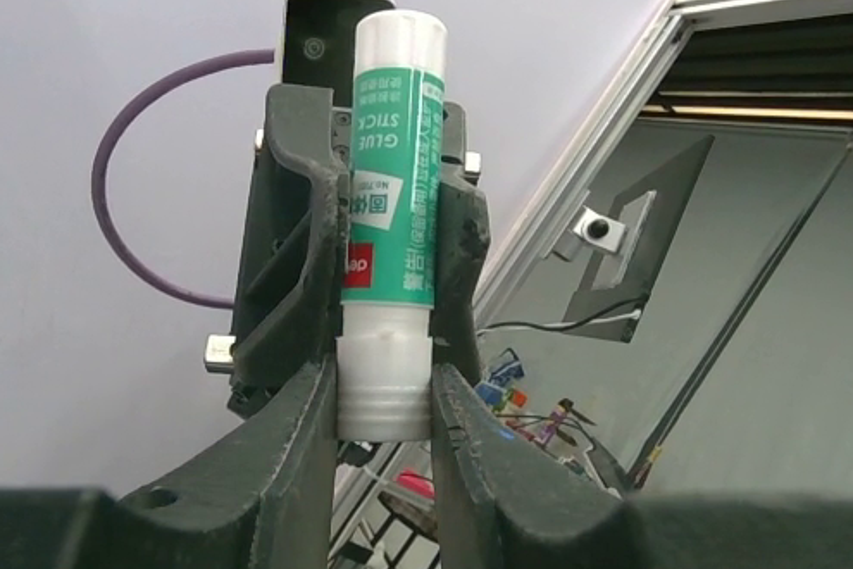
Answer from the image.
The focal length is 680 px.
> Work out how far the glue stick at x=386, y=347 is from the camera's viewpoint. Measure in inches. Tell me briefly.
The glue stick at x=386, y=347 has a depth from the camera of 5.2 inches.
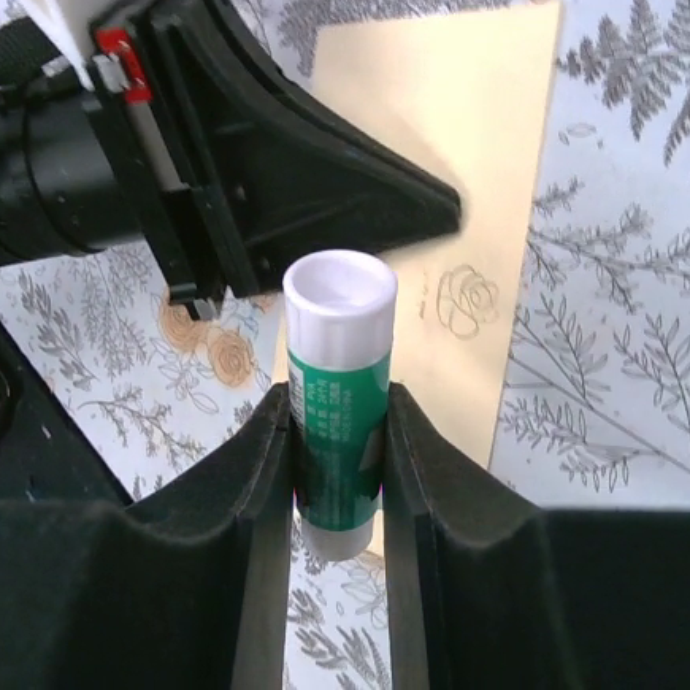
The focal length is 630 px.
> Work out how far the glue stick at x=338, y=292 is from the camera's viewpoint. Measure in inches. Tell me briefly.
The glue stick at x=338, y=292 has a depth from the camera of 4.1 inches.
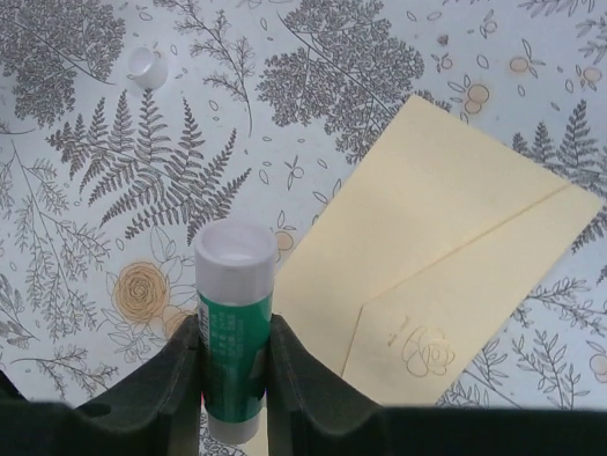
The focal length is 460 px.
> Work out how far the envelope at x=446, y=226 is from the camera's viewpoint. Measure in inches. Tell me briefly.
The envelope at x=446, y=226 has a depth from the camera of 9.5 inches.
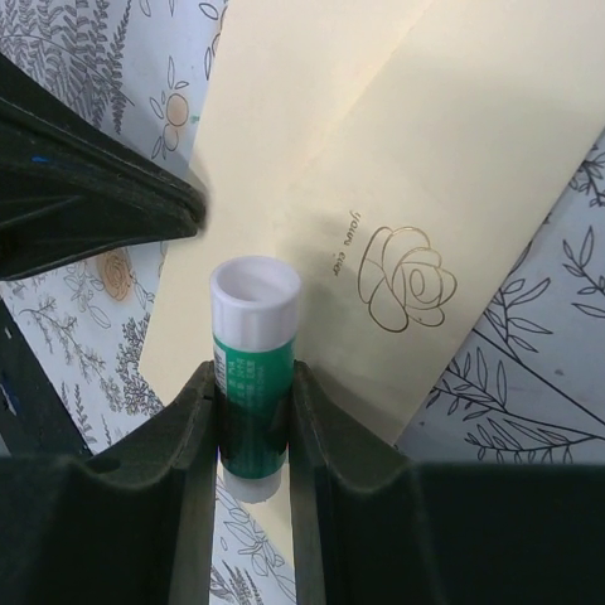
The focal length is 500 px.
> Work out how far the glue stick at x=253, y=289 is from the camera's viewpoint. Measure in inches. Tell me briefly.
The glue stick at x=253, y=289 has a depth from the camera of 4.1 inches.
